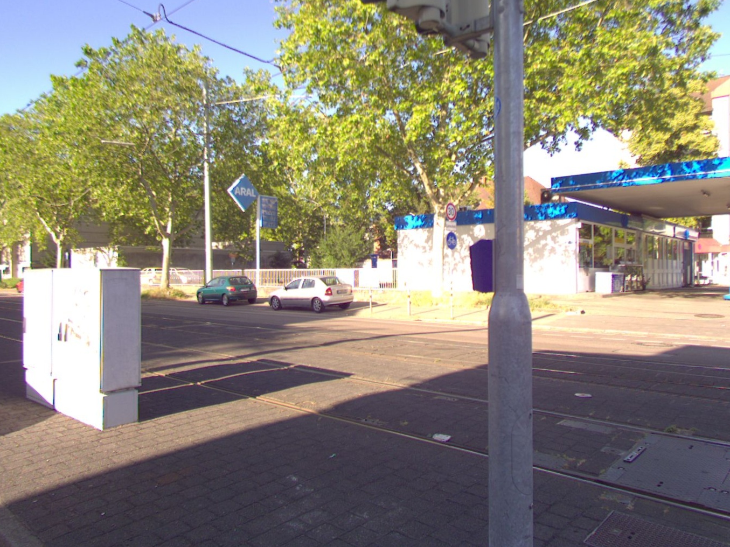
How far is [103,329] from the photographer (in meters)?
4.68

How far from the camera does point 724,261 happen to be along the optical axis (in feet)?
157

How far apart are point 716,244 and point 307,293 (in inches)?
1695

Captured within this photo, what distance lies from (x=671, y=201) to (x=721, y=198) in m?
2.08

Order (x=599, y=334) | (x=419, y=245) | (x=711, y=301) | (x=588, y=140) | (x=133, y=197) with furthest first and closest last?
(x=133, y=197)
(x=419, y=245)
(x=711, y=301)
(x=588, y=140)
(x=599, y=334)

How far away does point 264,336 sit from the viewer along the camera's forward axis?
452 inches

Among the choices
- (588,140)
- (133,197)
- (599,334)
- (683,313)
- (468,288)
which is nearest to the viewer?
(599,334)

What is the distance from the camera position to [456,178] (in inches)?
801

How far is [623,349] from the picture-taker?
9489 mm

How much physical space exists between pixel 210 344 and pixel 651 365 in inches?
292

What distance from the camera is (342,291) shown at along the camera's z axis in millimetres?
21281

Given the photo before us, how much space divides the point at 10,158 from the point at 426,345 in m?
39.3

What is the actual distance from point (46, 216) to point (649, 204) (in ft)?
141

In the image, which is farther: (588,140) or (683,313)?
(588,140)

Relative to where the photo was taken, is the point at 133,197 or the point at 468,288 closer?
the point at 468,288

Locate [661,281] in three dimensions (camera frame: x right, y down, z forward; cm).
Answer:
(1861, 51, 3364)

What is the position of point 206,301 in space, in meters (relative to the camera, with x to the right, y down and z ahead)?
(-8.00, 1.39, 27.09)

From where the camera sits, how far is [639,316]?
16834 millimetres

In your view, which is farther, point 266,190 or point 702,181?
point 266,190

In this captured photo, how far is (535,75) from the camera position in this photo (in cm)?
195

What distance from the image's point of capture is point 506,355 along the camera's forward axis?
8673mm

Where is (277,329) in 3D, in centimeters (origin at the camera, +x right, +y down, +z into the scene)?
(-210, 132, 1292)

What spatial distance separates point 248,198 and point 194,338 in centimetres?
2054
